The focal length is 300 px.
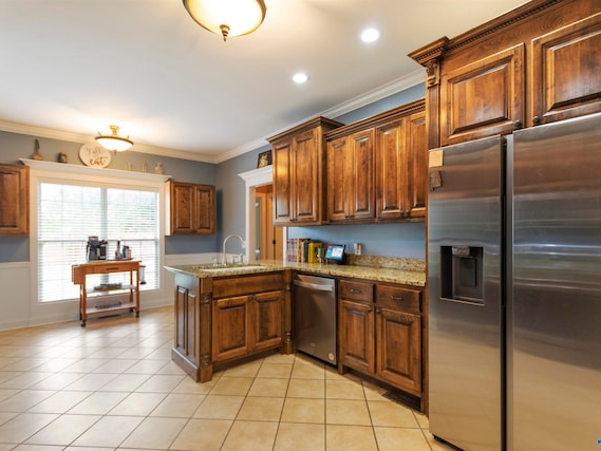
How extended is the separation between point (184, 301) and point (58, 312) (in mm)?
2979

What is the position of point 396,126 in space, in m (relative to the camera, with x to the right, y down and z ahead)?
(0.83, -0.85, 2.60)

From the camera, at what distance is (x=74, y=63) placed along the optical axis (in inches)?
105

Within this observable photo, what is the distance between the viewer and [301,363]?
299cm

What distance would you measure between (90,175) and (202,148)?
1748 mm

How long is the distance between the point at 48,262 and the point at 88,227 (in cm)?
70

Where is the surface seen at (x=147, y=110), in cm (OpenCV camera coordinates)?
(-185, -139, 368)

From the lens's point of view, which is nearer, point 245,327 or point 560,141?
point 560,141

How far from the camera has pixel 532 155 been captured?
1.48m

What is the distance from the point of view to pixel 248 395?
7.90 feet

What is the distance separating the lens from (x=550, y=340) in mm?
1424

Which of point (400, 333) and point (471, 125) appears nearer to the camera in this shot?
point (471, 125)

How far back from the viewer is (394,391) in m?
2.45

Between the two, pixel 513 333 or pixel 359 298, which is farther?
pixel 359 298

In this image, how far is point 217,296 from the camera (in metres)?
2.69

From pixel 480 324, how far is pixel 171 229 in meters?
4.77

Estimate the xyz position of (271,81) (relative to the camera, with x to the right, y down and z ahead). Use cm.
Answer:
(-28, -142, 299)

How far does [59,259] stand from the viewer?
453 cm

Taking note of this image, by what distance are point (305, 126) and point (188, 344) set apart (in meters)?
2.51

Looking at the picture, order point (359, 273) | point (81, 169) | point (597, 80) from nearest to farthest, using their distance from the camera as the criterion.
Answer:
point (597, 80) < point (359, 273) < point (81, 169)

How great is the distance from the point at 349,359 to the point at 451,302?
4.04ft

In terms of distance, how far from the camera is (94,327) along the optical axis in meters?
4.21

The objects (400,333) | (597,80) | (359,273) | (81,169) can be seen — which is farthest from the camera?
(81,169)
